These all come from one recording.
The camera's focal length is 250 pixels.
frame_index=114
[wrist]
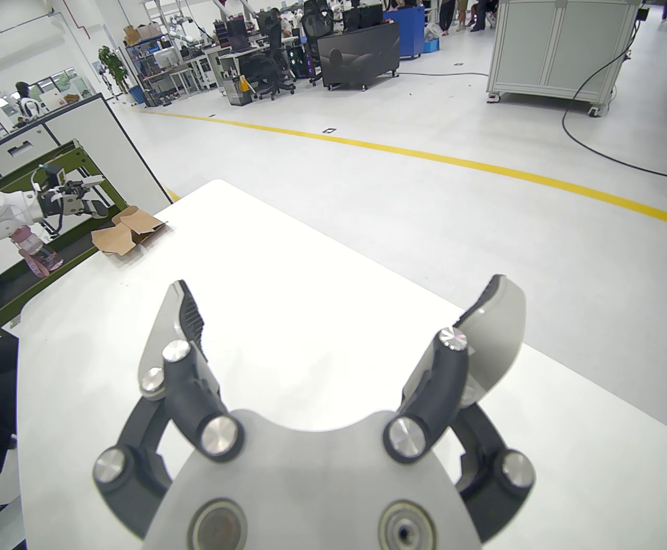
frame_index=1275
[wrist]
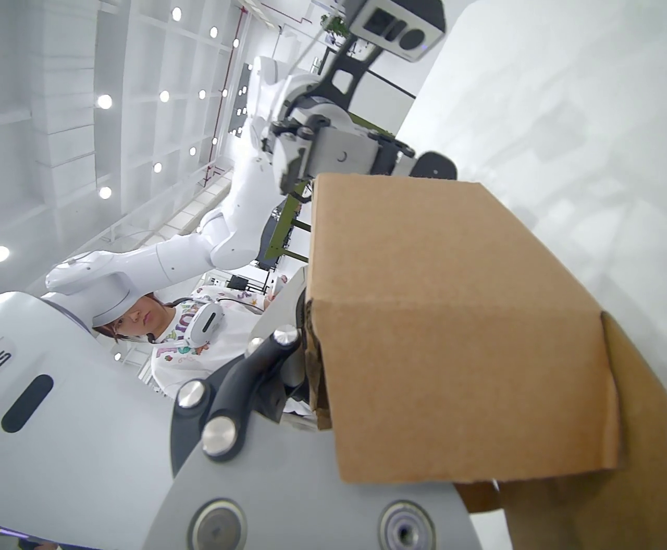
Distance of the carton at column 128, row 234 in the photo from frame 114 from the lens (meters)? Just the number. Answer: 0.54
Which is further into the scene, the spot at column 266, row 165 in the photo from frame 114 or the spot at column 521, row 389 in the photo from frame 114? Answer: spot at column 266, row 165 in the photo from frame 114
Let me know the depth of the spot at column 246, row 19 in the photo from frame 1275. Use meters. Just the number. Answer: 4.50
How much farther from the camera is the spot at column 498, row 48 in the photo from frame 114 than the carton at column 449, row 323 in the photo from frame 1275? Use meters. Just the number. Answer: 2.09
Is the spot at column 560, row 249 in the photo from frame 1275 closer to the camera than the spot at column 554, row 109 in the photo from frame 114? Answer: yes
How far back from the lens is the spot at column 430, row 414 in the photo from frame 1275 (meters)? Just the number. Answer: 0.05
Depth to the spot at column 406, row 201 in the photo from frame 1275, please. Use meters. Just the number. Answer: 0.10
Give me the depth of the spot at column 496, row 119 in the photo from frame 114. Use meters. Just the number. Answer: 2.16
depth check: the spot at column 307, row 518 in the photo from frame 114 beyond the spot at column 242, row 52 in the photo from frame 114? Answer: no
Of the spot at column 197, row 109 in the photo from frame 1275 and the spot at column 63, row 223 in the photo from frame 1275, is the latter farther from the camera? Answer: no
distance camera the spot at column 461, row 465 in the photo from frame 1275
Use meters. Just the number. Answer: 0.05
